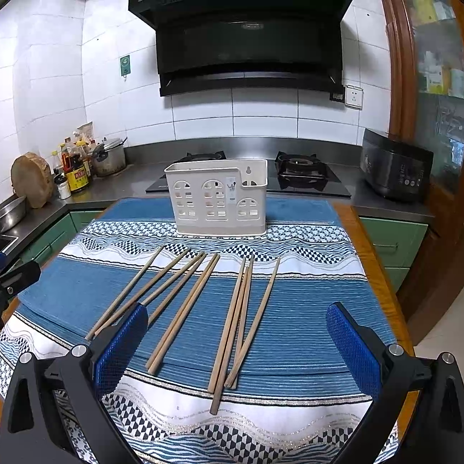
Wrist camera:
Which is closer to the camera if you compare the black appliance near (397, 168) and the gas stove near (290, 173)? the black appliance
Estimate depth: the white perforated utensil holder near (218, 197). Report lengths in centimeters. roughly 40.4 centimeters
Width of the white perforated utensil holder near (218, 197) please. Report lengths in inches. roughly 7.3 inches
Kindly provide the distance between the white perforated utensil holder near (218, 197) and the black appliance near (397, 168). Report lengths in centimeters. roughly 63.8 centimeters
